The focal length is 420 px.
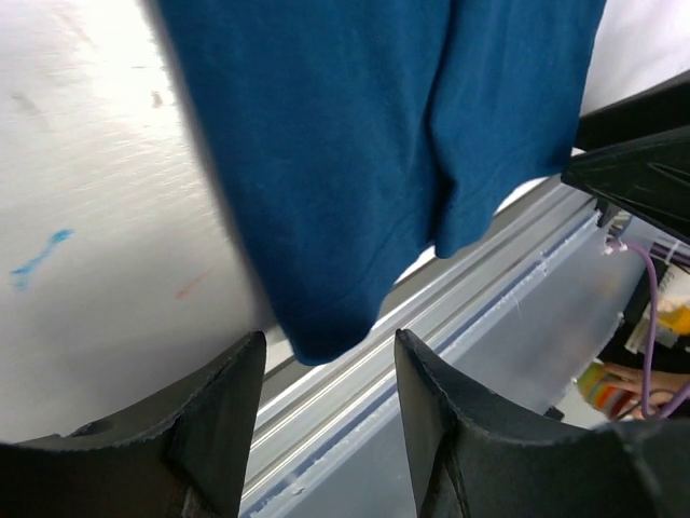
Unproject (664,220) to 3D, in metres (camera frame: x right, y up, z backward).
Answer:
(0.151, 0.020, -0.201)

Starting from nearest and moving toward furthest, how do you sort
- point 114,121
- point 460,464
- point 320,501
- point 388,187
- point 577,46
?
point 460,464 → point 114,121 → point 388,187 → point 577,46 → point 320,501

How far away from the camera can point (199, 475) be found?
3.15 inches

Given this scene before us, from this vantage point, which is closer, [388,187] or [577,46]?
[388,187]

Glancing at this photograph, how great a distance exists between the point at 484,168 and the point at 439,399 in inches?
4.94

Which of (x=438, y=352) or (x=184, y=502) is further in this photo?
(x=438, y=352)

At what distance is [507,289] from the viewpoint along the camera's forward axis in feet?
0.987

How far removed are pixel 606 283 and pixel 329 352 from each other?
53.7cm

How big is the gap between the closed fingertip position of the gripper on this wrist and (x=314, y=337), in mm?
7

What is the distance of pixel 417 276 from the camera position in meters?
0.205

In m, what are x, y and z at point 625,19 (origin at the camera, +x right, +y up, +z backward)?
(0.150, 0.133, -0.228)

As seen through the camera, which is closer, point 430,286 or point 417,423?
point 417,423

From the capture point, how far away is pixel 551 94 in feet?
0.646

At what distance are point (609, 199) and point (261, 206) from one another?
0.599ft

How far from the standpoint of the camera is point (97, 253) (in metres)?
0.097

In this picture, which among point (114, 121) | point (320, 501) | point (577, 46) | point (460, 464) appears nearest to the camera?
point (460, 464)

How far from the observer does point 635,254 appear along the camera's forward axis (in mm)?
614

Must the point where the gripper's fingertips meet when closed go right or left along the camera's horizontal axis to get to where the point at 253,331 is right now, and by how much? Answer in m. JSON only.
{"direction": "left", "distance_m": 0.024}

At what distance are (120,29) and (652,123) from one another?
250 mm

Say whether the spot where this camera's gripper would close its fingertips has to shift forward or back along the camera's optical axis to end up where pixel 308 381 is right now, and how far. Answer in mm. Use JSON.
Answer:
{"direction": "forward", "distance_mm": 33}

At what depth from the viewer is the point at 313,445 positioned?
21.1 cm

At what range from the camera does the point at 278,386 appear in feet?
0.556

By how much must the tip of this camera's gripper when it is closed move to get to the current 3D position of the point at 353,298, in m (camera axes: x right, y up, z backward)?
(0.009, 0.011, -0.007)

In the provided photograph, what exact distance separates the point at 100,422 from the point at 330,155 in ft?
0.287

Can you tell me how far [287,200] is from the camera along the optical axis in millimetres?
122

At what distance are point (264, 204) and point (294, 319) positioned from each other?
0.046 meters

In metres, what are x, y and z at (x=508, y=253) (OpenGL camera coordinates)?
(0.101, 0.006, -0.270)
